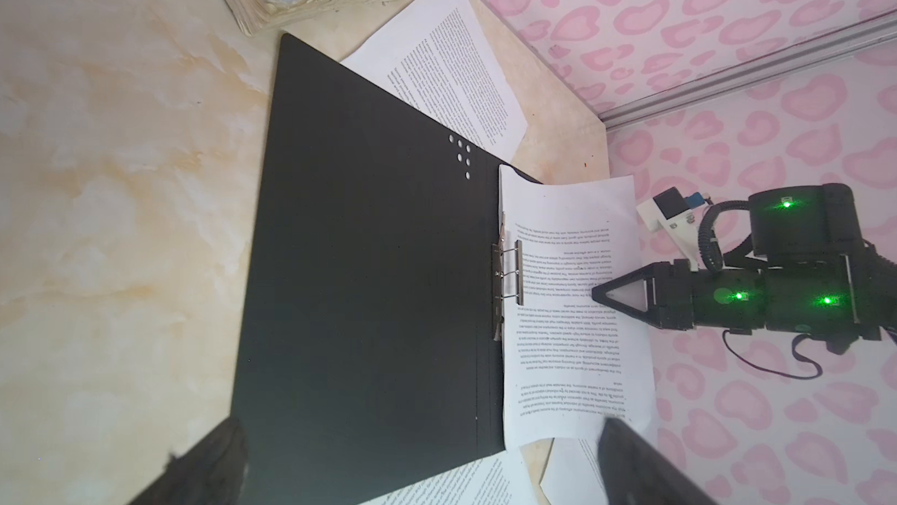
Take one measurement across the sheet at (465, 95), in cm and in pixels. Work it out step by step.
Real span: about 21.8 cm
Edges: (397, 15), (514, 152)
Span in pixels = sqrt((514 - 397)^2 + (152 - 15)^2) = 180 px
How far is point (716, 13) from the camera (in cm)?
54.9
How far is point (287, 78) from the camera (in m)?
0.27
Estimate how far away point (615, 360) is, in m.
0.44
